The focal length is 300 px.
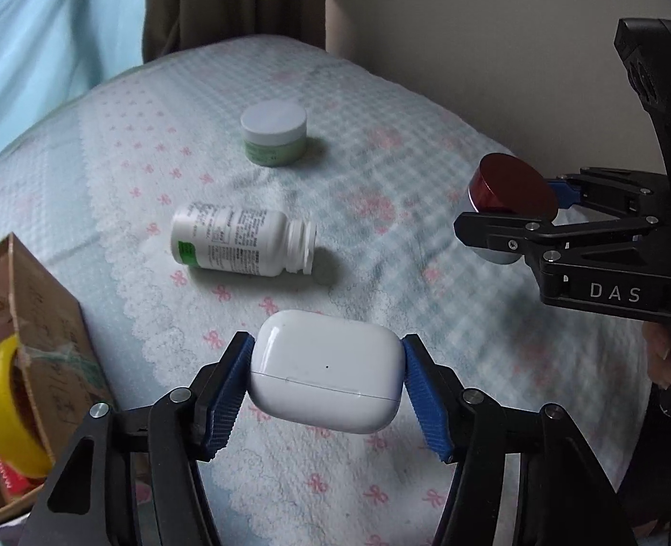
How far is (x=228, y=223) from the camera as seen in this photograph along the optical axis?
0.189 metres

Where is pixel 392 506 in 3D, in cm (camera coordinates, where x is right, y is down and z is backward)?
(3.7, 14.8, -14.1)

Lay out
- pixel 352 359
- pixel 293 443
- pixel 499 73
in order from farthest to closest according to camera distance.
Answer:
pixel 499 73 > pixel 293 443 > pixel 352 359

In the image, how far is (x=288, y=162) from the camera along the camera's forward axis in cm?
28.6

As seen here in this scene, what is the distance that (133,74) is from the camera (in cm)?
38.0

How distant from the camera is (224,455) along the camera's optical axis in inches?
5.97

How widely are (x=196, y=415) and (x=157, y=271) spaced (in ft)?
0.607

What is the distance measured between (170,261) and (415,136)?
0.309 m

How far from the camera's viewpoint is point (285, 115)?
26.7 cm

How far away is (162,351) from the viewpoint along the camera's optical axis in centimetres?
18.2

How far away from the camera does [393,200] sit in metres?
0.274

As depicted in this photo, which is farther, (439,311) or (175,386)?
(439,311)

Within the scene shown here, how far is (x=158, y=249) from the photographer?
22.0 centimetres

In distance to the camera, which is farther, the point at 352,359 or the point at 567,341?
the point at 567,341

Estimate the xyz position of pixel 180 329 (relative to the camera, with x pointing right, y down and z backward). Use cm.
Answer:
(-11.3, 4.2, -19.3)

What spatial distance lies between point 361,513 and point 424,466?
2.02 inches

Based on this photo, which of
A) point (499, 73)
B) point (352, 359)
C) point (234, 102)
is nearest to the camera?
point (352, 359)

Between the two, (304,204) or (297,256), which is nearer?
(297,256)

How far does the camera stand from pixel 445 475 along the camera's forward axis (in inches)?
5.96

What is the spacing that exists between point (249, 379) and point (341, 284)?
0.140m

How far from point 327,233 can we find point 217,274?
0.097m

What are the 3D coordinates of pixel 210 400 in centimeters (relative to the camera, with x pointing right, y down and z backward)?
(-3.4, 3.5, -7.0)

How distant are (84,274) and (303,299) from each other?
0.206 metres
